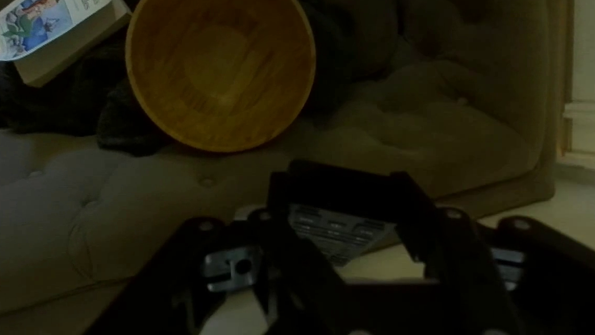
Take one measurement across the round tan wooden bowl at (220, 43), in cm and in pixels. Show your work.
Real size: about 27.4 cm
Edges: (126, 55), (314, 55)
Size in pixels = 314 - 126 = 188 px
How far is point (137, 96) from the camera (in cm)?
53.9
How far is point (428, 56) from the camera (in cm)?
82.2
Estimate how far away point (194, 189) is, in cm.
53.7
